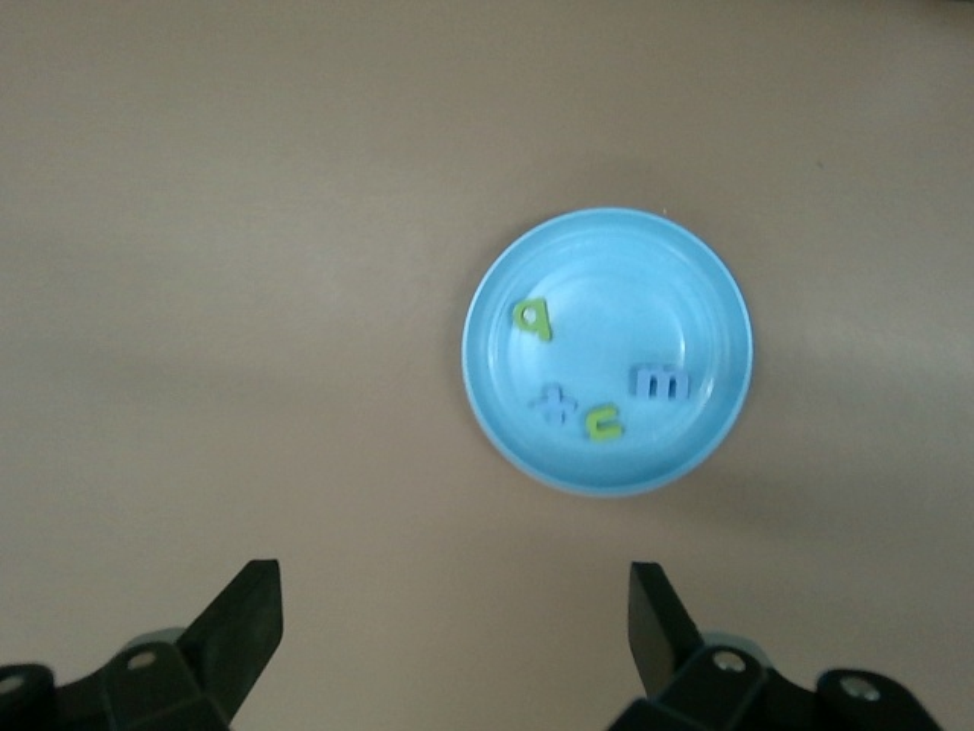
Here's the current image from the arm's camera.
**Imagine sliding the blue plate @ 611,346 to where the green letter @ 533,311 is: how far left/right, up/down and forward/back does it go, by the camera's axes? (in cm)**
Left: 5.7 centimetres, up: 2.6 centimetres and forward: 0.2 centimetres.

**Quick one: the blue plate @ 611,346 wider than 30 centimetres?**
No.

